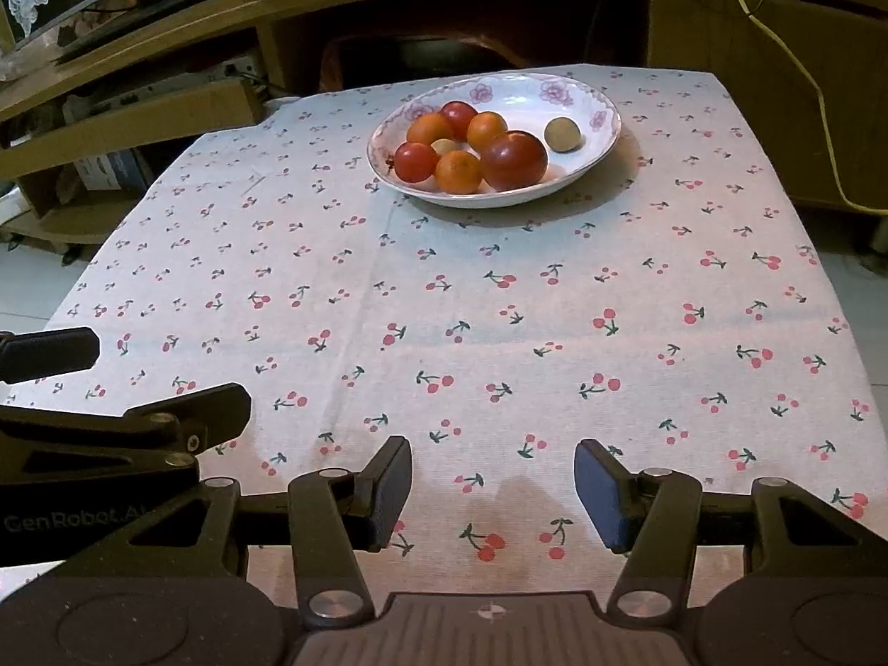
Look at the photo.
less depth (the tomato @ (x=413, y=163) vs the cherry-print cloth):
The cherry-print cloth
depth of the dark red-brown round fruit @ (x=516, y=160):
31.8 centimetres
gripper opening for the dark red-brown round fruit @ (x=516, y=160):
4.2 centimetres
